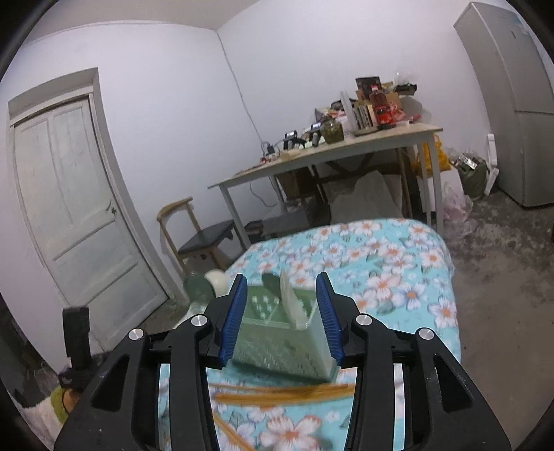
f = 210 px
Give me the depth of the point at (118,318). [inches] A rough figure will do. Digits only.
46
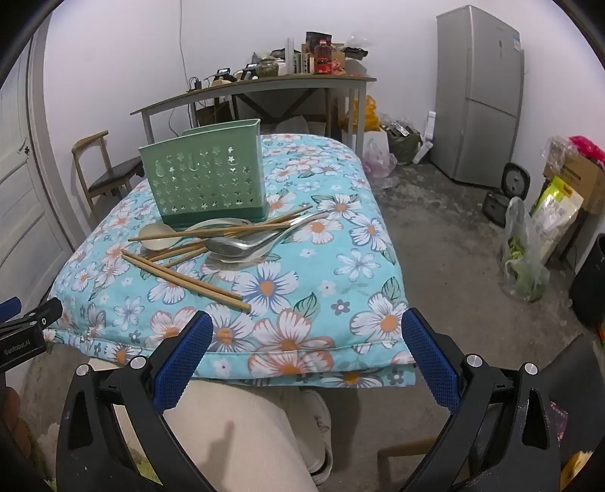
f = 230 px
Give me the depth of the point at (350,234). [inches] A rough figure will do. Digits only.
12
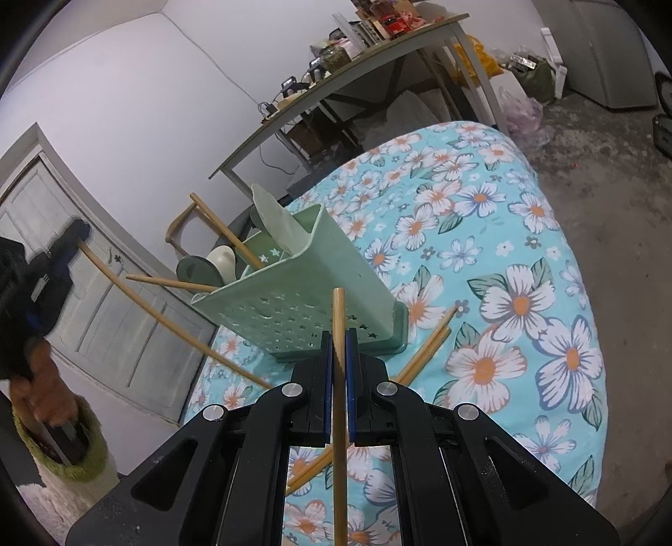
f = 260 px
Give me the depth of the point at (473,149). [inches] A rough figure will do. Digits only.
13
